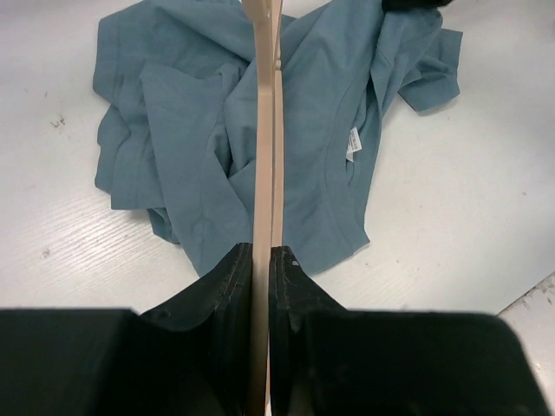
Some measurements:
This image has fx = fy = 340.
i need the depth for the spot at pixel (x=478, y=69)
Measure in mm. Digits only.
451
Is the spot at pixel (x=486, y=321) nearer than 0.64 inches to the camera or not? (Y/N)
N.
